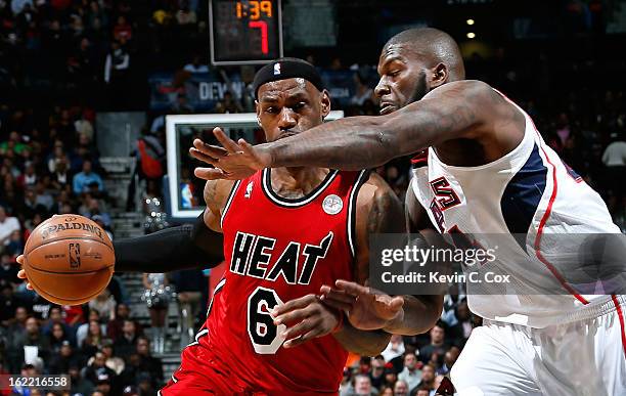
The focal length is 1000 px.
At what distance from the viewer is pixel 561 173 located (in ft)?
12.6

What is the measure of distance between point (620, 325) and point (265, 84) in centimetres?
193

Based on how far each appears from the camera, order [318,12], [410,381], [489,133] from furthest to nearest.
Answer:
1. [318,12]
2. [410,381]
3. [489,133]

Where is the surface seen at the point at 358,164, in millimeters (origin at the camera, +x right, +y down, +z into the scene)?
(138, -102, 3031)

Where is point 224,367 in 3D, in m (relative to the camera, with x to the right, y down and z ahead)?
(-0.39, 0.74, 4.40)

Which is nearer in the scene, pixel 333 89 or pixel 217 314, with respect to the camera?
pixel 217 314

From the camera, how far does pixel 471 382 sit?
402 centimetres

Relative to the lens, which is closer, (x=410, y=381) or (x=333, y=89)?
(x=410, y=381)

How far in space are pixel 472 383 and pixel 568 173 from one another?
0.92 metres

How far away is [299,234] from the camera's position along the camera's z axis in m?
4.35

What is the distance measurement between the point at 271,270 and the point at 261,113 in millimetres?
793

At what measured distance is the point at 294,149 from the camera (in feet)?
9.62

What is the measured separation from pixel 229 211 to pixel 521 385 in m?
1.48

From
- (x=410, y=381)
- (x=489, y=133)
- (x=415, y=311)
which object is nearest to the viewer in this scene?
(x=489, y=133)

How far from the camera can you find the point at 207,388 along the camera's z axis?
4355 millimetres

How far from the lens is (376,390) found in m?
11.2

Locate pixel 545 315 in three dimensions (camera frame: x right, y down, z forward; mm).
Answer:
(914, 462, 3941)

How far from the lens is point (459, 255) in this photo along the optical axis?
424 centimetres

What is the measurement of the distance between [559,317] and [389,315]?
82cm

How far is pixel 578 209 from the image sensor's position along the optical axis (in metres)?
3.84

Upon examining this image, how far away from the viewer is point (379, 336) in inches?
168

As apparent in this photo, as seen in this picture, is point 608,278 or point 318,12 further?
point 318,12

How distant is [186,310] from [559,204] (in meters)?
9.72
